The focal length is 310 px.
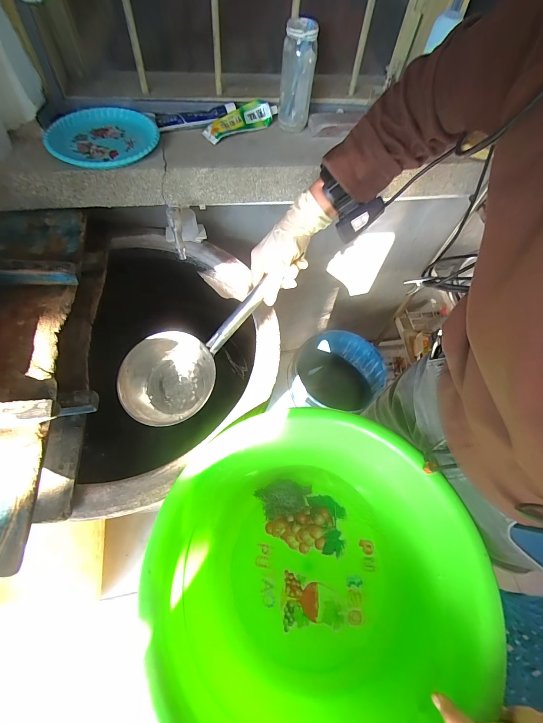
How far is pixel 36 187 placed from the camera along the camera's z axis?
584 mm

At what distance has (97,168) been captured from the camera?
57.0 cm

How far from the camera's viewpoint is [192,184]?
635 millimetres

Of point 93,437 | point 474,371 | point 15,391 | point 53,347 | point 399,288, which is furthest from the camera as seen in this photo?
point 399,288

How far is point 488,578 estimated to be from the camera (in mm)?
376

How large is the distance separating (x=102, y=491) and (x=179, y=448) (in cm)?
37.9

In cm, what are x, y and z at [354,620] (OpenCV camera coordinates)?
(13.4, 41.8, 49.7)

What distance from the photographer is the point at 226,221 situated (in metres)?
0.784

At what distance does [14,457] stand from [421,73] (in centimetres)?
65.0

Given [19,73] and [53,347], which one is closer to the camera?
[53,347]

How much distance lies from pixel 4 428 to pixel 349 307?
1056mm

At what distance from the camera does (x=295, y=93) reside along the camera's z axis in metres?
0.641

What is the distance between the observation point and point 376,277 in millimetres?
1071

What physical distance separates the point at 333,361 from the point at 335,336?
0.210m

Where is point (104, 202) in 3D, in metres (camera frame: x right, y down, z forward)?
(-0.344, -0.326, 0.633)

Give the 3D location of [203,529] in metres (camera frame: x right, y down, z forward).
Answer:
(-0.109, 0.271, 0.497)

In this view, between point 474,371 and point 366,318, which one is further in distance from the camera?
point 366,318

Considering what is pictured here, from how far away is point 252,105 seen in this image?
2.246 ft

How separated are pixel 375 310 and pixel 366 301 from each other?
0.226ft

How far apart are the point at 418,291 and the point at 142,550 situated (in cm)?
132.8

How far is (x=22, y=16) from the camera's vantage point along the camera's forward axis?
0.517m

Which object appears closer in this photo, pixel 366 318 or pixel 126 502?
pixel 126 502

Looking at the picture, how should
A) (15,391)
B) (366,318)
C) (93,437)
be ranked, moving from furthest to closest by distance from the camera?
(366,318), (93,437), (15,391)
